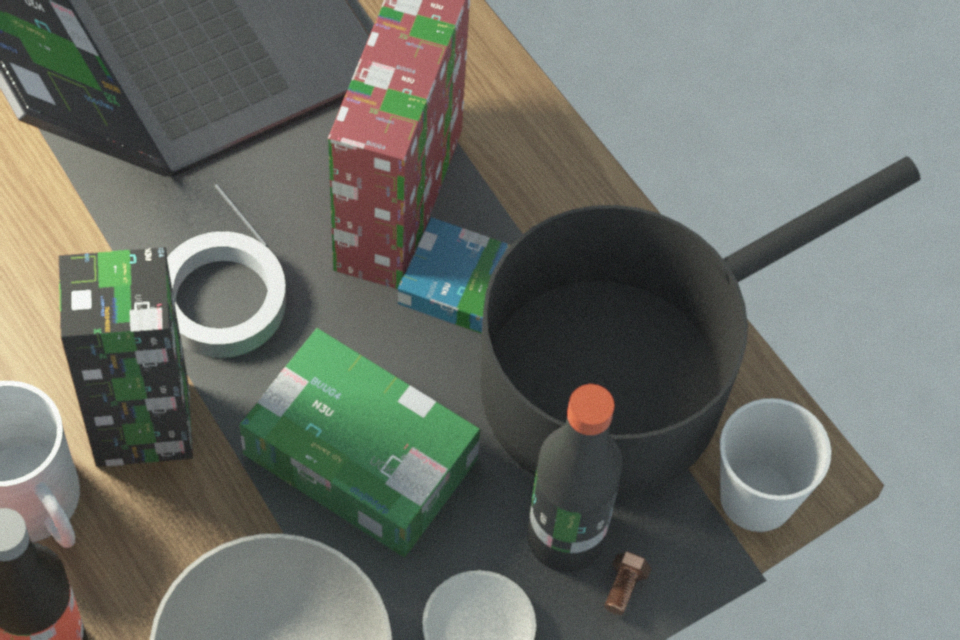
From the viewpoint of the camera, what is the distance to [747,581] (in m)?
1.690

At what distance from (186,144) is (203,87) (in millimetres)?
58

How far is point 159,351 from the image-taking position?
1.557 meters

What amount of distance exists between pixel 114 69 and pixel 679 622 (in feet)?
2.196

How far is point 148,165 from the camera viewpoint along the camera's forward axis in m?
1.803

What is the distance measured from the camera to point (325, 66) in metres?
1.884

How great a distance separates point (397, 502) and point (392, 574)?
66 millimetres

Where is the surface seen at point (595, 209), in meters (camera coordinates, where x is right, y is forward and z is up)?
(0.089, 1.708, 0.085)

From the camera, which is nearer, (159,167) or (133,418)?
(133,418)

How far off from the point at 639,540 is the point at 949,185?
4.403 ft

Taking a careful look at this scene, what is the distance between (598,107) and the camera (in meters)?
2.937

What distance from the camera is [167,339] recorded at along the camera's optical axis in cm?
154.2

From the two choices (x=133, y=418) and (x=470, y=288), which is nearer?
(x=133, y=418)

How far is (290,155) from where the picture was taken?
1.854 m

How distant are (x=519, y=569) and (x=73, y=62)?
0.555 meters

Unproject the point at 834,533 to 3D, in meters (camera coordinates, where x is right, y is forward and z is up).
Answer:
(0.427, 2.659, -0.257)

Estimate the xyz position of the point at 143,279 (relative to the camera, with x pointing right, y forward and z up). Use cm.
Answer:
(-23.5, 154.7, 2.8)

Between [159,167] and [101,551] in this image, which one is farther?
[159,167]

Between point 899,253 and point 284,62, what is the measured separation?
3.949 feet

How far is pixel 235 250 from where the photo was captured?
178.7cm

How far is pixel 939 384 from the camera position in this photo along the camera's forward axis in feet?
9.058
